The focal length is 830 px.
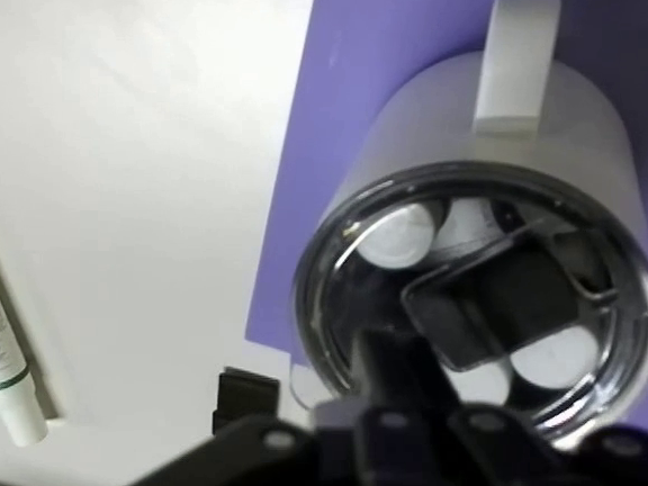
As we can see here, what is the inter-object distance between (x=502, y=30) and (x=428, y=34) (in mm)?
85

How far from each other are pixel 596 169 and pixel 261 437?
11.4 centimetres

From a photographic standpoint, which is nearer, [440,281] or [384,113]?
[440,281]

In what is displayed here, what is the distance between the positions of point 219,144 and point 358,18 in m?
0.070

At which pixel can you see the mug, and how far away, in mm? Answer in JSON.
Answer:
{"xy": [422, 129], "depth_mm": 211}

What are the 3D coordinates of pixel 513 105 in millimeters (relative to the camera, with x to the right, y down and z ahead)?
(41, -30, 189)

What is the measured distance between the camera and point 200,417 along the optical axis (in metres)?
0.374

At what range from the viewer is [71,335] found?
36.9cm

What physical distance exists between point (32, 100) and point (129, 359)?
122 millimetres

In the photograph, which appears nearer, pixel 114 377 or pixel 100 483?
pixel 114 377

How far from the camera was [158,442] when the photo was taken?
15.25 inches

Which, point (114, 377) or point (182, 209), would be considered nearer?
point (182, 209)

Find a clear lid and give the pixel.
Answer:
(491, 309)

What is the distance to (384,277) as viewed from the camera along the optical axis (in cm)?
20.8

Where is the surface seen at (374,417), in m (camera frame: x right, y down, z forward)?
(0.008, 0.027, 0.128)

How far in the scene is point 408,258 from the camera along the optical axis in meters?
0.205

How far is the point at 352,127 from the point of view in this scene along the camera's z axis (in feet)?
0.953

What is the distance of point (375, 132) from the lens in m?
0.244

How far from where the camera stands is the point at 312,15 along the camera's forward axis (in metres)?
0.276
